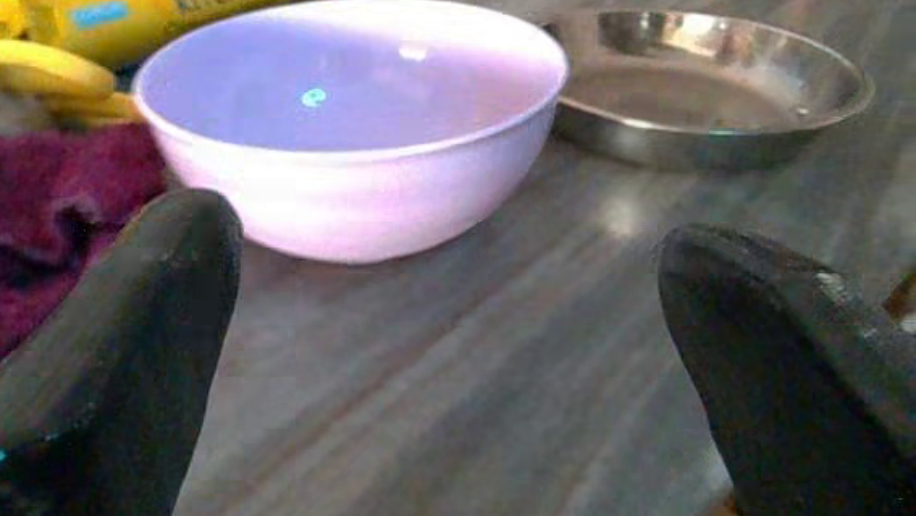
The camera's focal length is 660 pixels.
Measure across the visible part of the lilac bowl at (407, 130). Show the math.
True size ≈ 11.3 cm
Endpoints: (152, 130), (550, 130)
Size in the image = 550 − 152 = 398 px
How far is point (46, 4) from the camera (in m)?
0.32
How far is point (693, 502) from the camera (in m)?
0.15
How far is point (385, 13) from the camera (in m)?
0.27
